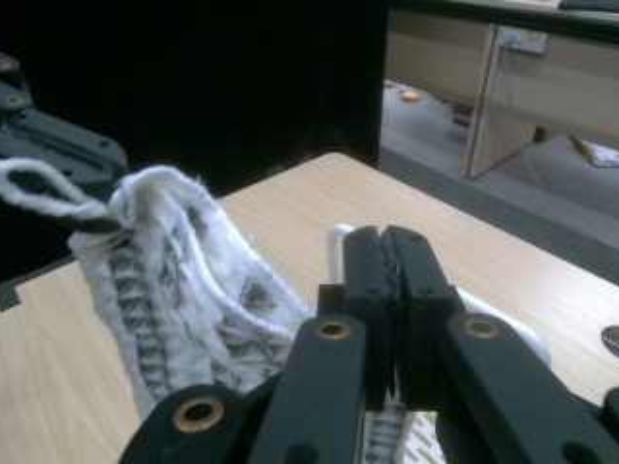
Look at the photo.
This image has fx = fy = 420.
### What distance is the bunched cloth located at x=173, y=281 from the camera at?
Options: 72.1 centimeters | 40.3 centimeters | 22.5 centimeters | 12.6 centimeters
12.6 centimeters

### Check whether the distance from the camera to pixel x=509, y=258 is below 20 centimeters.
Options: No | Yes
No

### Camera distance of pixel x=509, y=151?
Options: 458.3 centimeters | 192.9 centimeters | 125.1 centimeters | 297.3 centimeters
192.9 centimeters

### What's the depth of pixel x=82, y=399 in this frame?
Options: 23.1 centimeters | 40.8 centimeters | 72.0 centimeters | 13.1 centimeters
40.8 centimeters

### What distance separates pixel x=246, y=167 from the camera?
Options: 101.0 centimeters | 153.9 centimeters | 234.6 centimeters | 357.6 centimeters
153.9 centimeters

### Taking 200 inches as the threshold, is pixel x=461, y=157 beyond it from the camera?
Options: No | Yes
No

